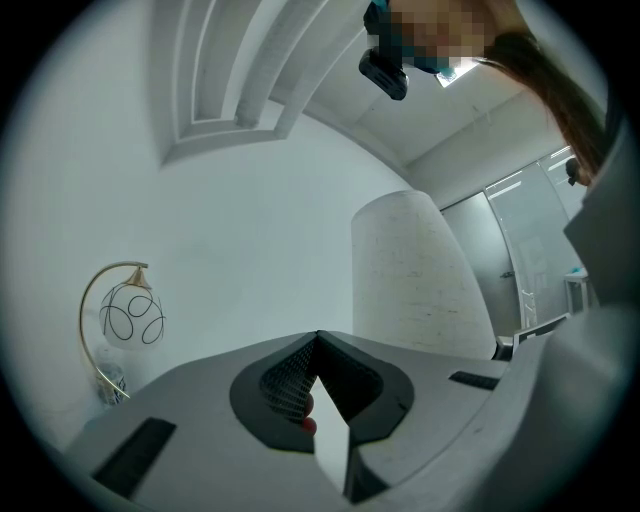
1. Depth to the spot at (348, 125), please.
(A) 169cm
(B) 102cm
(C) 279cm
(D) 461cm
A
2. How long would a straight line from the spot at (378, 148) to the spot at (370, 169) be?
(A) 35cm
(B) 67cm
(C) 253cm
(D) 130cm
D
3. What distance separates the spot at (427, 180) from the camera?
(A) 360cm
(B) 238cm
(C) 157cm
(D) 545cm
B
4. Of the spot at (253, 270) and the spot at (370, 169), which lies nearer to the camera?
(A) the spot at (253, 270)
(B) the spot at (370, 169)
A
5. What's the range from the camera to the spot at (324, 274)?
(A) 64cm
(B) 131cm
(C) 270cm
A
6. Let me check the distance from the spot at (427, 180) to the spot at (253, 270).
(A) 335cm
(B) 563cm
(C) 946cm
A
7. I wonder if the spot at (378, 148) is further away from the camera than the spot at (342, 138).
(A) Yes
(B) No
A
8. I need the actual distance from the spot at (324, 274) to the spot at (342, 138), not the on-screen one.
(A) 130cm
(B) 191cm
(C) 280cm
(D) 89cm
A
